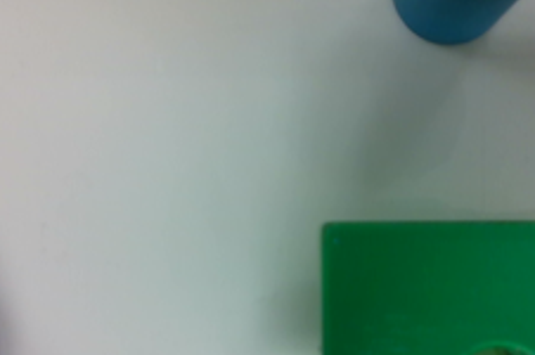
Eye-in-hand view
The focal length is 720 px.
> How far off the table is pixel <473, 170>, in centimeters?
0.0 centimeters
